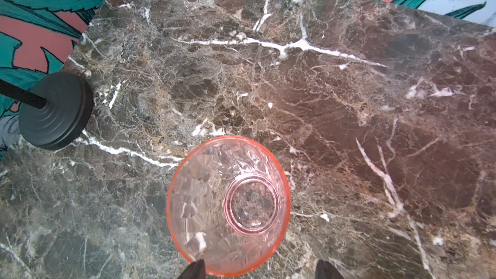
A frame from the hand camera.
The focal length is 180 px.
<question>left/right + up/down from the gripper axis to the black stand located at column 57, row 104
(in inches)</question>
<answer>Left: 11.2 inches, up: 1.8 inches.</answer>
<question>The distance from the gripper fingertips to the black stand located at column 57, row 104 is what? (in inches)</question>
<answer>About 14.1 inches.</answer>
